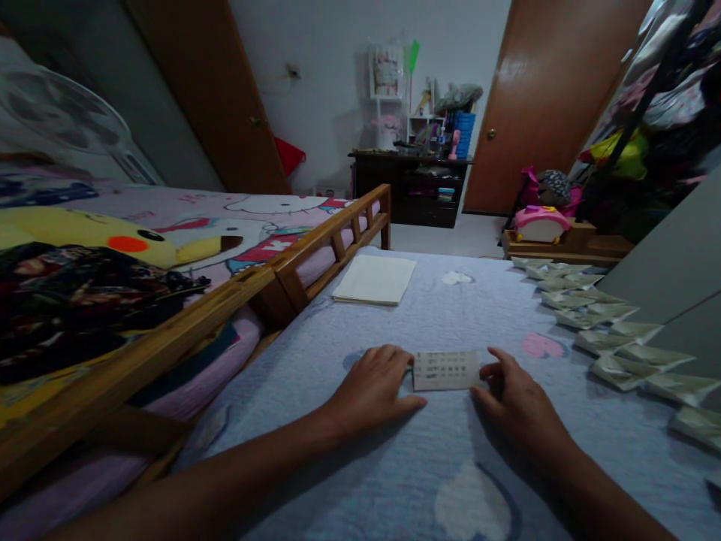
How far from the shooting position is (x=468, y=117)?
1.449 meters

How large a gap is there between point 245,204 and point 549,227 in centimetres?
152.1

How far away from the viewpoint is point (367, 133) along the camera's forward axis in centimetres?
188.7

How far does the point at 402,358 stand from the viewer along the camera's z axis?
12.13 inches

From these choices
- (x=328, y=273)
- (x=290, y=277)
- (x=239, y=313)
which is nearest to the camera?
(x=239, y=313)

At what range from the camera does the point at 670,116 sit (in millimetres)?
778

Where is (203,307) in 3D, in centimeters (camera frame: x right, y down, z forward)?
(-21.1, 6.7, 38.9)

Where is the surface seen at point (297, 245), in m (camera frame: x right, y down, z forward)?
(-0.135, -0.079, 0.585)

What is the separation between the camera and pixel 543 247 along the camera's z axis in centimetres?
102.4

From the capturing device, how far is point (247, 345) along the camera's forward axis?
1.591 feet

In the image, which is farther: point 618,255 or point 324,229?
point 618,255

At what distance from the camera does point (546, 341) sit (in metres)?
0.347

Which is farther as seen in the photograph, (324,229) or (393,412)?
(324,229)

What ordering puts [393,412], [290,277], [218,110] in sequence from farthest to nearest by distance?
1. [218,110]
2. [290,277]
3. [393,412]

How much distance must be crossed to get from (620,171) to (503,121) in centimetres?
106.0

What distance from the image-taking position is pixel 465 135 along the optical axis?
150.4 cm

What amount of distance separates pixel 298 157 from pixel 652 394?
2945 millimetres

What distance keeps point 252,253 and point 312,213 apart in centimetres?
42.2

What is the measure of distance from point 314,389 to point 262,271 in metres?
0.274

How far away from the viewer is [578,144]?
1.622 meters

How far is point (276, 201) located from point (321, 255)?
0.817 metres

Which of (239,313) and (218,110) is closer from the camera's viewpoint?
(239,313)

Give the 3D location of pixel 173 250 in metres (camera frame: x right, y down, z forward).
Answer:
(-0.520, -0.078, 0.818)
